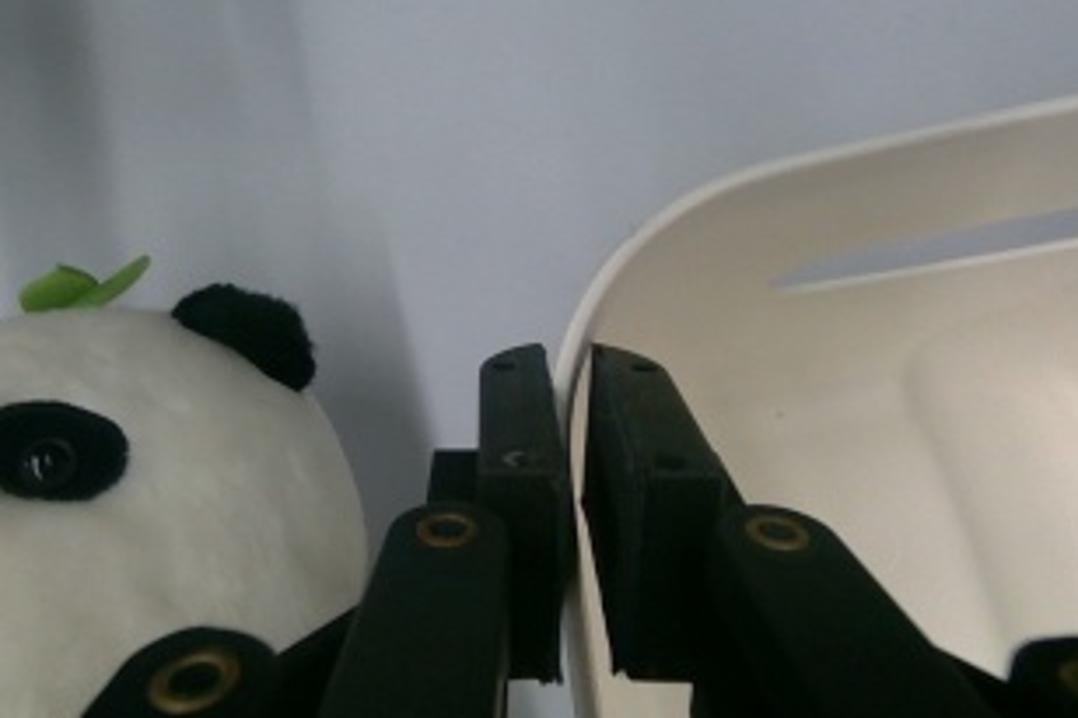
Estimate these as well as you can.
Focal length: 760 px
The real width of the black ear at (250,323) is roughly 1.6 cm.
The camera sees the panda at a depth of 14.5 cm.
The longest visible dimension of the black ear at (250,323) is 3.4 cm.
